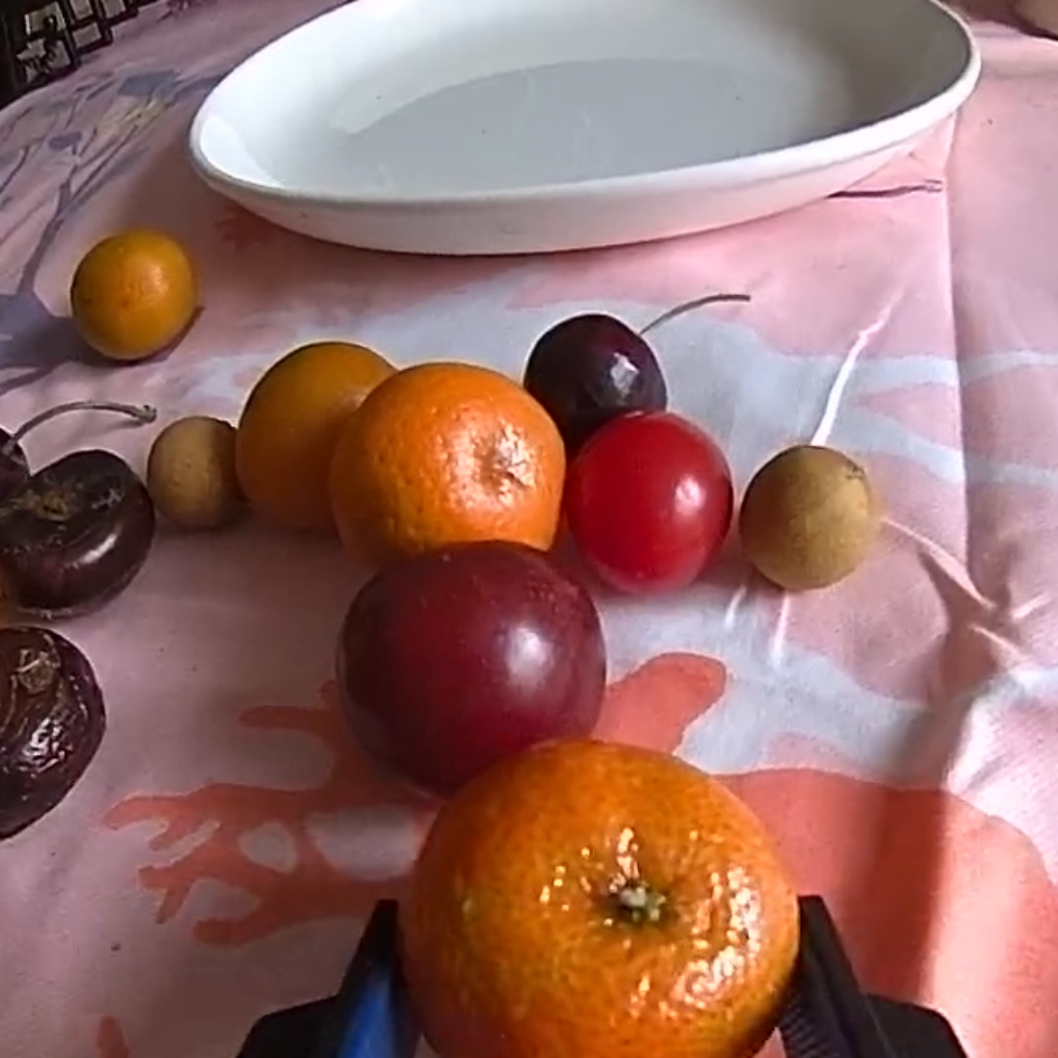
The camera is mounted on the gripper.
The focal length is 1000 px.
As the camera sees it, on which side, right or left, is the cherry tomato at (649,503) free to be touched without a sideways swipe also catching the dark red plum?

right

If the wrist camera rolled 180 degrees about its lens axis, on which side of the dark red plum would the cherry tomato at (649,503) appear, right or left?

left

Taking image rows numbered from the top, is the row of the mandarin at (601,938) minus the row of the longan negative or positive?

positive

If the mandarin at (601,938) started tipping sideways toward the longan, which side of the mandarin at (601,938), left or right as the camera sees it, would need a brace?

right

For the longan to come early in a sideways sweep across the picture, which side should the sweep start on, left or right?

right

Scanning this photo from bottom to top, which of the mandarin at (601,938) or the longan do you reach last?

the longan

